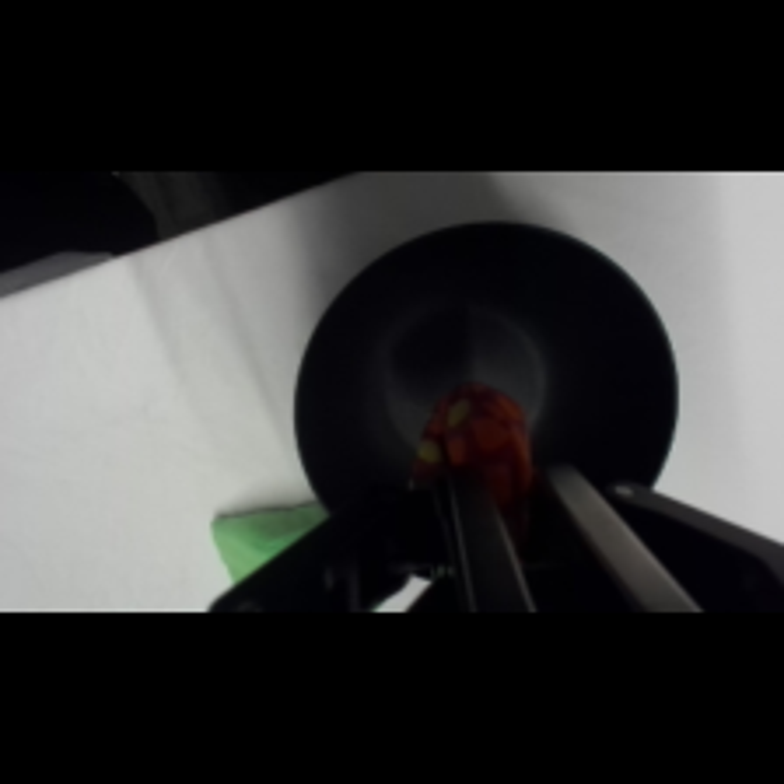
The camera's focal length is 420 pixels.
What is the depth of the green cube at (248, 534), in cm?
25.6
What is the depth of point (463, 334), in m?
0.244
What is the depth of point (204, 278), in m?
0.240
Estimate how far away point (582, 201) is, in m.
0.228
